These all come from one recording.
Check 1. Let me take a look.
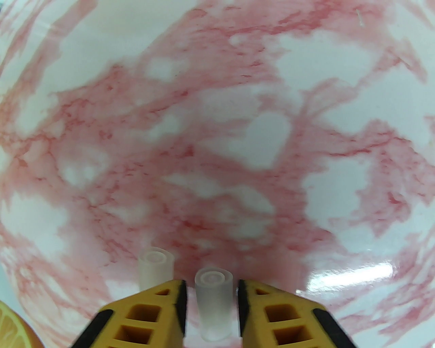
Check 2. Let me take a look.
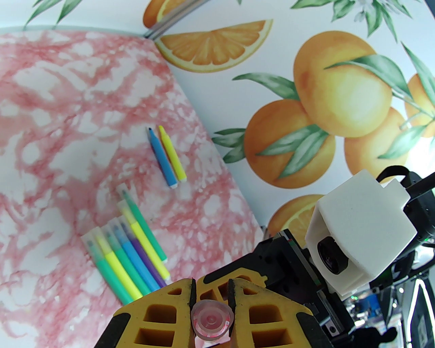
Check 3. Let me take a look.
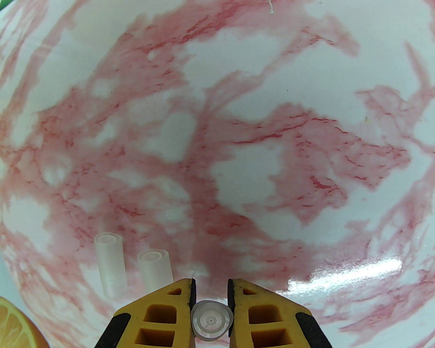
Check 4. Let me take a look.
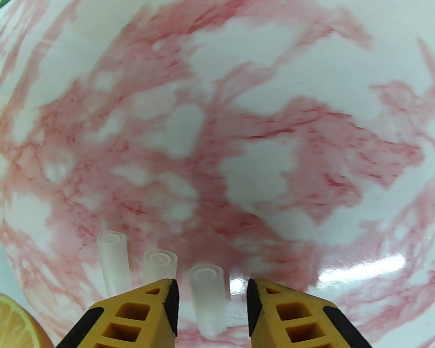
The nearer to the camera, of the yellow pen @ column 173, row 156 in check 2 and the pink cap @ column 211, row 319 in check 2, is the pink cap.
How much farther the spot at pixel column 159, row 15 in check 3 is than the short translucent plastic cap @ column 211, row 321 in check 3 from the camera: 2.5 cm.
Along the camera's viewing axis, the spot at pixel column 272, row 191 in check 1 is 8.3 cm out.
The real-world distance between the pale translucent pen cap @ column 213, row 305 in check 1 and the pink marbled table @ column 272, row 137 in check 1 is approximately 7.3 cm.
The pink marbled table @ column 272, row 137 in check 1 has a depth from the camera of 8.0 cm.
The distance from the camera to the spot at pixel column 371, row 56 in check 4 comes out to 6.5 cm.
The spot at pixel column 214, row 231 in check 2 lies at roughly 48.2 cm from the camera.
